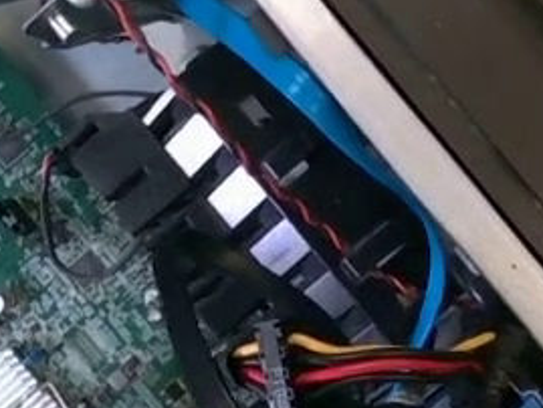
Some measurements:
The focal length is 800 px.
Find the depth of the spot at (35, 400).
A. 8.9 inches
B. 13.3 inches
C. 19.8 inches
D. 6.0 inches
B

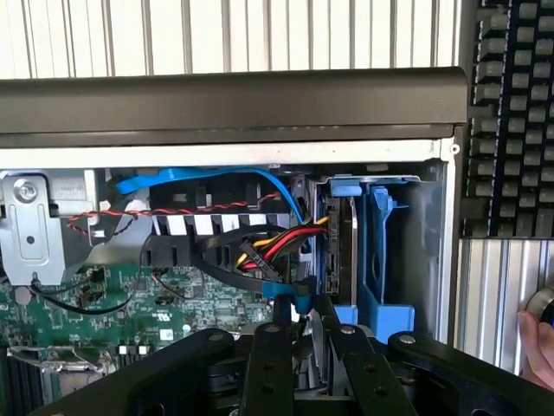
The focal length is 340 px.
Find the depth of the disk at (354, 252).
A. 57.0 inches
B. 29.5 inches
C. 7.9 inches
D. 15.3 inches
C

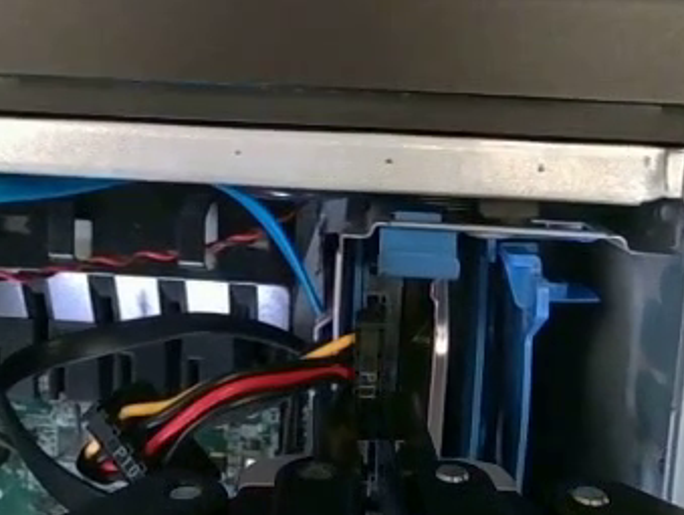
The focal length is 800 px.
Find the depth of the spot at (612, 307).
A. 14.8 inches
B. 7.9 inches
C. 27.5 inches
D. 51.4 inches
B

